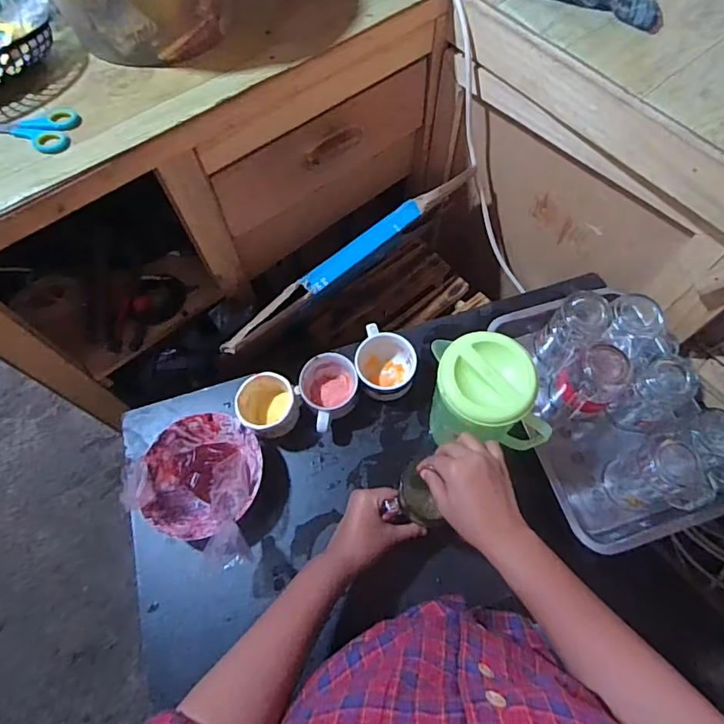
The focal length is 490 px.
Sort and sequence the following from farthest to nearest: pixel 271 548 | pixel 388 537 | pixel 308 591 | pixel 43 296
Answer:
1. pixel 43 296
2. pixel 271 548
3. pixel 388 537
4. pixel 308 591

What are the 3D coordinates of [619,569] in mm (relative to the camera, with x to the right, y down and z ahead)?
(709, 562, 1372)

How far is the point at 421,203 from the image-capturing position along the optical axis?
2.659 ft

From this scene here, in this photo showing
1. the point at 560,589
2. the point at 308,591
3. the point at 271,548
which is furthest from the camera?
the point at 271,548

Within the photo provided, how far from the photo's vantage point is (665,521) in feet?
2.110

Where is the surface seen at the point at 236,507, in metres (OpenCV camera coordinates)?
(-0.154, 0.176, 0.641)

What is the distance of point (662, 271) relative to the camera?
73.2 centimetres

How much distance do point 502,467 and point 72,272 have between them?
29.08 inches

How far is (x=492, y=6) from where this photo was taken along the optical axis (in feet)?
2.174

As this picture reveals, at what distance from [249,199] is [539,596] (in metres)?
0.635

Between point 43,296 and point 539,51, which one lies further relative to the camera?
point 43,296

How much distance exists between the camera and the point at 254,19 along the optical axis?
0.637 metres

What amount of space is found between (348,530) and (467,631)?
19.8 centimetres

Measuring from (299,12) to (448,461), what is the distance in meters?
0.624

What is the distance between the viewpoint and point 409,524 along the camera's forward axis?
0.617 meters

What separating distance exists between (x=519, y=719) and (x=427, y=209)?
0.701 metres

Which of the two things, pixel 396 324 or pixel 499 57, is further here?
pixel 396 324

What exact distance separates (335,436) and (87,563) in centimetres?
110.4

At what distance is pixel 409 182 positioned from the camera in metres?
1.053

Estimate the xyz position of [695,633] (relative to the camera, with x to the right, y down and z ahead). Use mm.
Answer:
(854, 684, 1277)

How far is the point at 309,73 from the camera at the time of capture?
633mm

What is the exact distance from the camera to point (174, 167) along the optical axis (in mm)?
614

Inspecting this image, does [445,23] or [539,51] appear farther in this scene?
[445,23]
